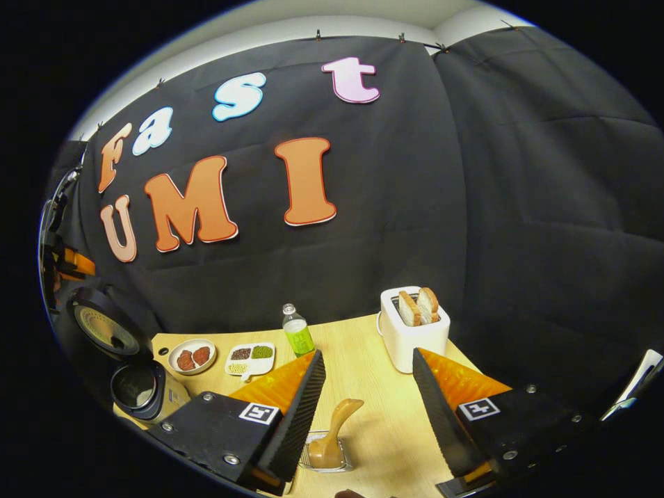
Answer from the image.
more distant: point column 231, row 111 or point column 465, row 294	Point column 465, row 294
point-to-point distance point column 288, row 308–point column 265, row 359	22.7 centimeters
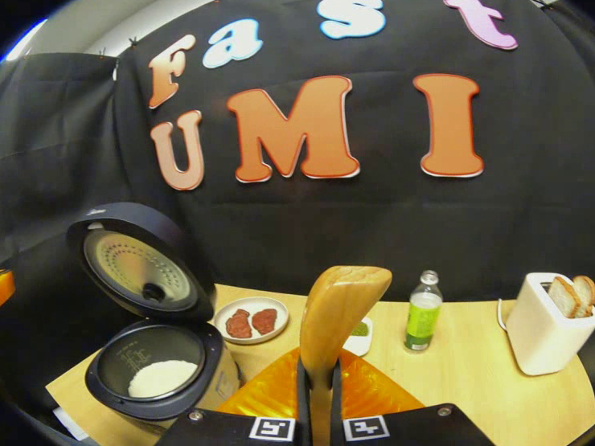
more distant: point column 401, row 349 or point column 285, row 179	Point column 285, row 179
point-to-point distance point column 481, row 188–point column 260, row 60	70.7 centimeters
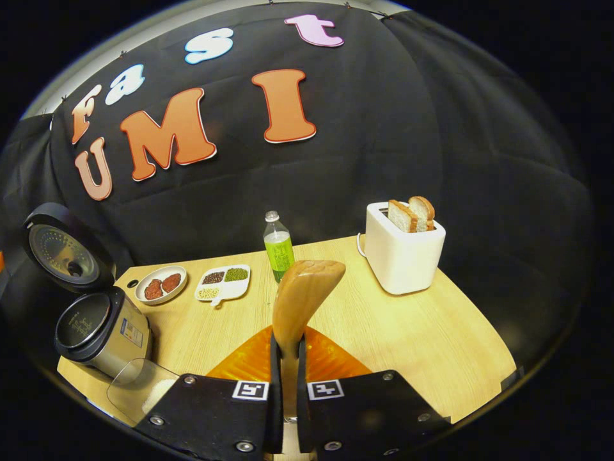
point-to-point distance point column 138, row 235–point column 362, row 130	95.4 centimeters
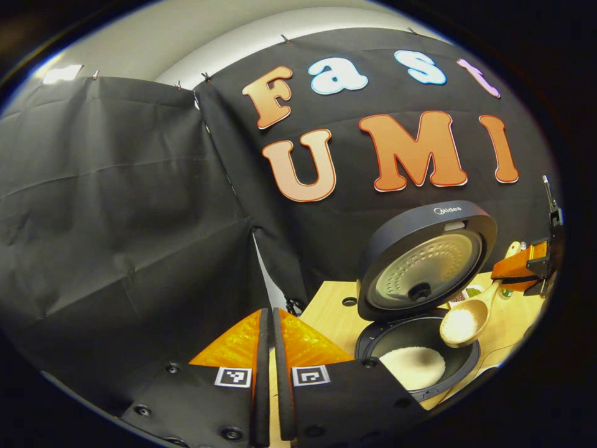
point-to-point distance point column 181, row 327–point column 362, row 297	66.7 centimeters
